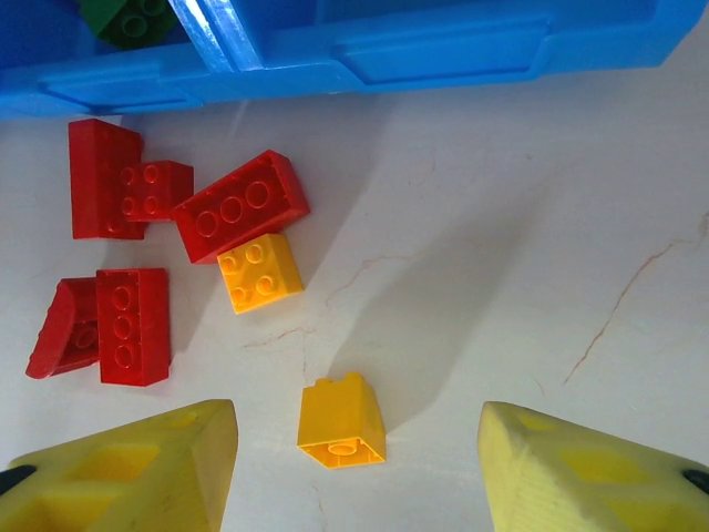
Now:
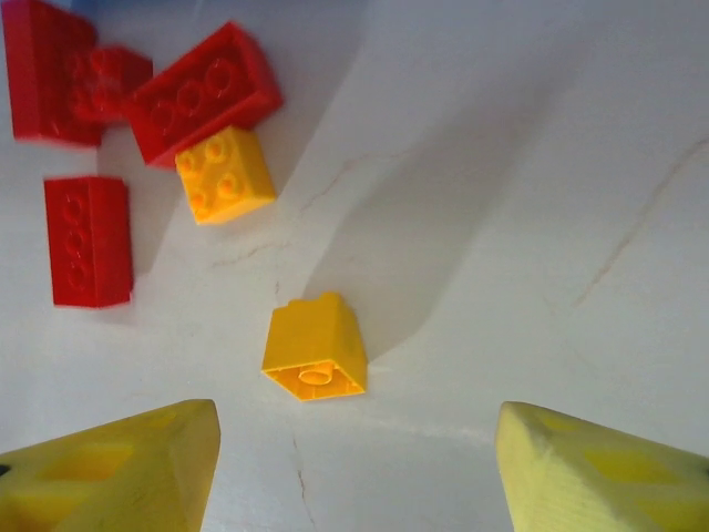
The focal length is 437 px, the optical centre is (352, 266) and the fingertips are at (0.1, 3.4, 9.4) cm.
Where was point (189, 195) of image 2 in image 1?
[230, 290]
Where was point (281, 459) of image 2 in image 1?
[309, 520]
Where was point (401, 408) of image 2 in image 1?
[416, 473]
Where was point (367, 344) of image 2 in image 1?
[385, 417]
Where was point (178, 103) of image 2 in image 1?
[222, 213]
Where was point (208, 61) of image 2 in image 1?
[249, 180]
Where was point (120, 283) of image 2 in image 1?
[161, 361]
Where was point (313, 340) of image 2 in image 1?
[341, 418]
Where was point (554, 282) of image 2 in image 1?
[543, 365]
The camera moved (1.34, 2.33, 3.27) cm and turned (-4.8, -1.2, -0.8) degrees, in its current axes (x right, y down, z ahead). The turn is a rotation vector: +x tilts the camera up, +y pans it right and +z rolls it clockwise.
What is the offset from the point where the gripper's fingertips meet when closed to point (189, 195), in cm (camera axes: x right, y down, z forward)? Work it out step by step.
In image 1: (230, 290)
Lens distortion: small
With the camera's turn undone = (230, 290) rotated by (4.8, 1.2, 0.8) degrees = (240, 252)
Parallax in y = 252 − 195 = 57 px
Pixels from centre = 252 − 266 = -14 px
Depth = (focal length × move down − pixels from centre × move ahead) ÷ parallax = (437 × 2.33 − (-14) × 3.27) ÷ 57 = (1018.21 − (-45.78)) ÷ 57 = 1063.99 ÷ 57 = 18.7 cm
Right of the camera = (x − centre x) × depth ÷ focal length = (189 − 352) × 18.7 ÷ 437 = -7.0 cm
Down from the camera = (y − centre y) × depth ÷ focal length = (195 − 266) × 18.7 ÷ 437 = -3.0 cm
Offset = (right, down, depth) − fingertips = (-7.0, -3.0, 18.7) − (0.1, 3.4, 9.4) = (-7.1, -6.4, 9.3) cm
Between the fingers? no
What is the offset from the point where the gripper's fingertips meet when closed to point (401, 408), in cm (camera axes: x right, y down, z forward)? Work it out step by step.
In image 1: (416, 473)
Lens distortion: small, but the shift is too small to rely on once the turn is undone
Estimated depth ≈ 18.2 cm
Right of the camera = (x − centre x) × depth ÷ focal length = (401 − 352) × 18.2 ÷ 437 = 2.0 cm
Down from the camera = (y − centre y) × depth ÷ focal length = (408 − 266) × 18.2 ÷ 437 = 5.9 cm
Offset = (right, down, depth) − fingertips = (2.0, 5.9, 18.2) − (0.1, 3.4, 9.4) = (1.9, 2.5, 8.8) cm
Between the fingers? no
